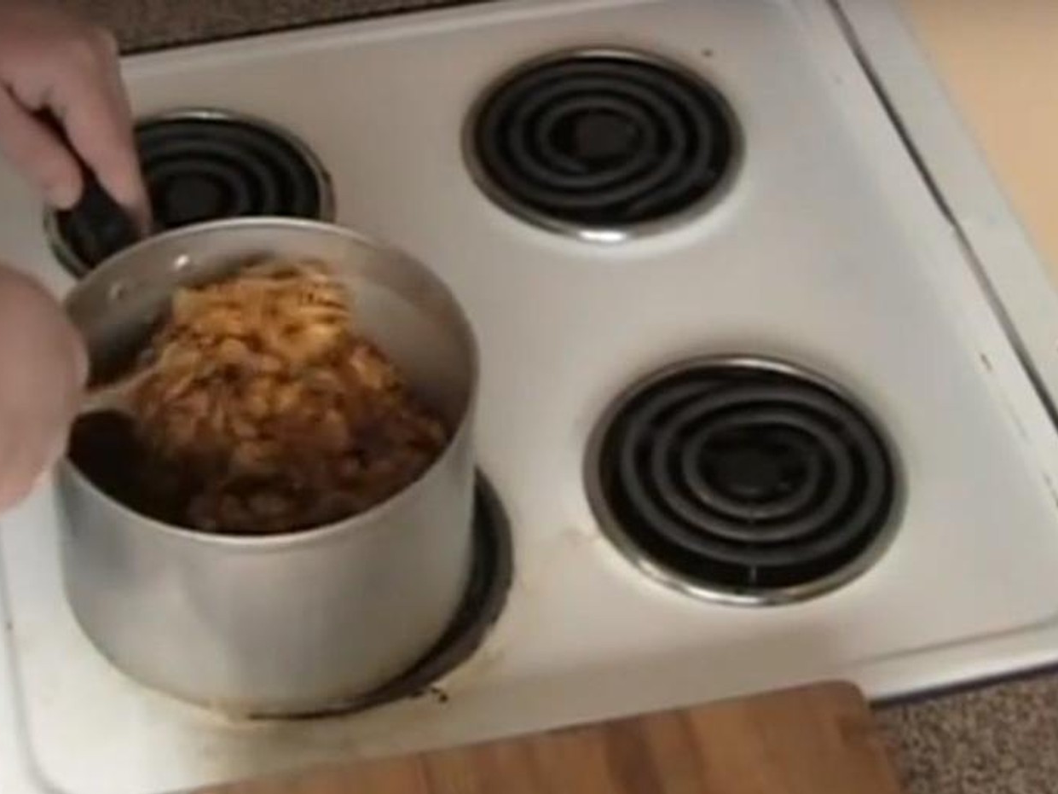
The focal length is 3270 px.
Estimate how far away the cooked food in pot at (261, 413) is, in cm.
190.0
